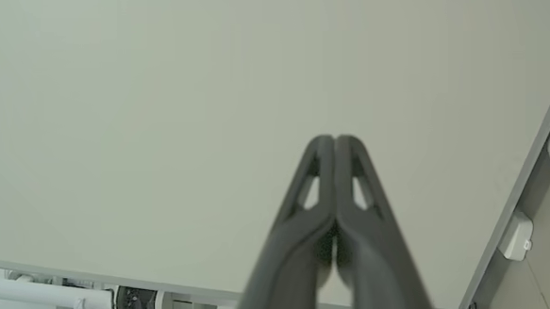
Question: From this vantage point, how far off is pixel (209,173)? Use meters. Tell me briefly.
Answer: Pixel (209,173) has a depth from the camera of 0.874 m.

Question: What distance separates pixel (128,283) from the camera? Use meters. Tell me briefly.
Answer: The camera is separated from pixel (128,283) by 1.050 m.

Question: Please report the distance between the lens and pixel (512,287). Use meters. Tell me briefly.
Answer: Relative to the camera, pixel (512,287) sits at a depth of 0.934 m.

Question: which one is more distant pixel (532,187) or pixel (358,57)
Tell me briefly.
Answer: Depth comparison of pixel (532,187) and pixel (358,57): the farther is pixel (532,187).

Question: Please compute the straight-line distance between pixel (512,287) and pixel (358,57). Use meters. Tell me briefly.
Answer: The straight-line distance between pixel (512,287) and pixel (358,57) is 0.615 m.

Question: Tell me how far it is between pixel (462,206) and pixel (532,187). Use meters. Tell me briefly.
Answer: In the real scene, pixel (462,206) and pixel (532,187) are separated by 0.176 m, point to point.

